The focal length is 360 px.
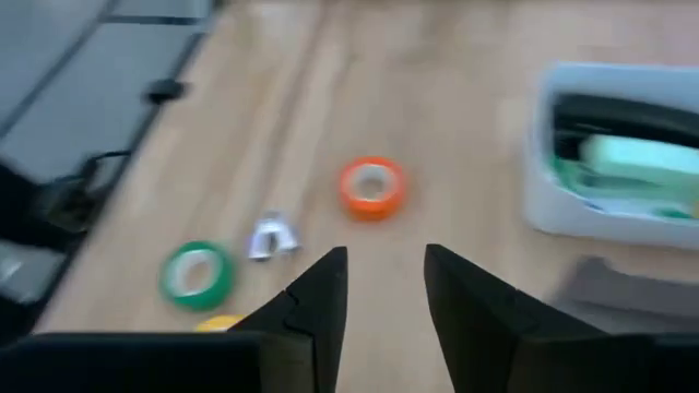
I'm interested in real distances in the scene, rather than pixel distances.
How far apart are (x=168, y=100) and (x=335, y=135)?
0.795 ft

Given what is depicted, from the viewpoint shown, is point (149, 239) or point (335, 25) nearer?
point (149, 239)

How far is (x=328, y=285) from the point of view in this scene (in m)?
0.076

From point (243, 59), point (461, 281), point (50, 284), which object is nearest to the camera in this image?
point (461, 281)

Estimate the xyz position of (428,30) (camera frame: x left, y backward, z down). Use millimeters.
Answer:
(-105, -482, -230)

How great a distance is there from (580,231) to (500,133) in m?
0.132

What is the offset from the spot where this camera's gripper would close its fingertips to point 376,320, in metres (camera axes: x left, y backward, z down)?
(-0.011, -0.195, 0.086)

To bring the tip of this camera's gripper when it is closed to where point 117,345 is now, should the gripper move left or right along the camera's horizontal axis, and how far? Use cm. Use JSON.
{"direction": "left", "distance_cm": 3.4}

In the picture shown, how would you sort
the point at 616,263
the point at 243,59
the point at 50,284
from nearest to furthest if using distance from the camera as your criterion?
the point at 616,263 < the point at 50,284 < the point at 243,59

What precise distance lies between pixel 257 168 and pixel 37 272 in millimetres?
249

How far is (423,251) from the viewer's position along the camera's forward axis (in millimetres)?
328

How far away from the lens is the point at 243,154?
410mm

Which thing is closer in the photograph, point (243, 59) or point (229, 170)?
point (229, 170)

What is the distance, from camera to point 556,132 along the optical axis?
32.6 centimetres

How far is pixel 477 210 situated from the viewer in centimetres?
34.2

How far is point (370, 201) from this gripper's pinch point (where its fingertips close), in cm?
22.4

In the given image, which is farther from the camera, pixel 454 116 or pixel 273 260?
pixel 454 116

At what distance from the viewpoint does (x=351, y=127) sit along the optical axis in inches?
16.22

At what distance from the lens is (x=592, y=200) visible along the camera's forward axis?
0.326 m

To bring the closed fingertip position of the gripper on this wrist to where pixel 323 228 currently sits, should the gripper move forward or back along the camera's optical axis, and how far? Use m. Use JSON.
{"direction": "forward", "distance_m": 0.243}

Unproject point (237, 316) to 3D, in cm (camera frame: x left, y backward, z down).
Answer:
(10.3, -31.8, 10.6)

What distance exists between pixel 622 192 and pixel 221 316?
38.1cm

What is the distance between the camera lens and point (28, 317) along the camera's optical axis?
1.117ft

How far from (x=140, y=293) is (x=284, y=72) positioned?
0.314 m

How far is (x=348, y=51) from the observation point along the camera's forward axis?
478 mm

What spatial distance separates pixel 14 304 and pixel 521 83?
595 millimetres

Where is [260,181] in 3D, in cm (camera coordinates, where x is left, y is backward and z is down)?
(10.0, -38.9, -1.8)
